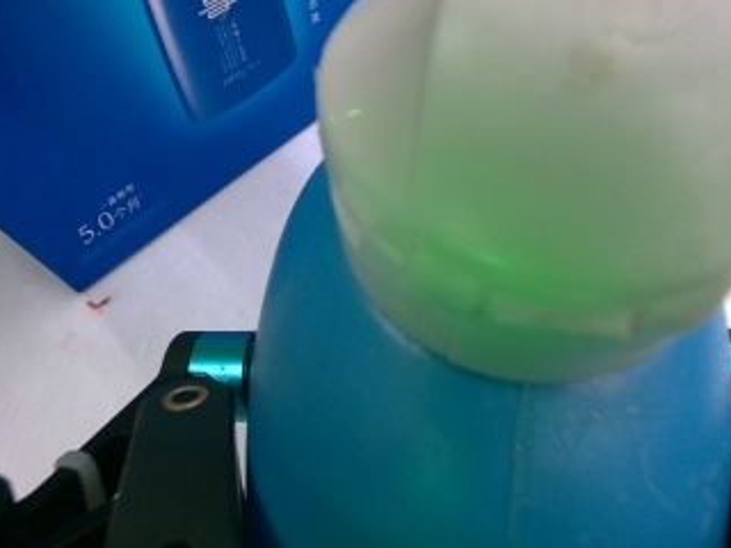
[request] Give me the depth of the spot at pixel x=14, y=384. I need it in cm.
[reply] It's roughly 23.5 cm from the lens.
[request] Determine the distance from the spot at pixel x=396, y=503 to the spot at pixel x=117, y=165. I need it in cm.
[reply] The distance is about 22.0 cm.
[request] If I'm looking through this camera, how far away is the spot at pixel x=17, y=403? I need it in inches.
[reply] Close to 9.1 in.
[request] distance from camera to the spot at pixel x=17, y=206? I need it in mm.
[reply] Maybe 209 mm.
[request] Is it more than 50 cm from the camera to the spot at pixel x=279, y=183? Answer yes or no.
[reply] No.
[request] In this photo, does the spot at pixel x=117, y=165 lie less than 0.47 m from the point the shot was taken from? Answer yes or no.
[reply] Yes.
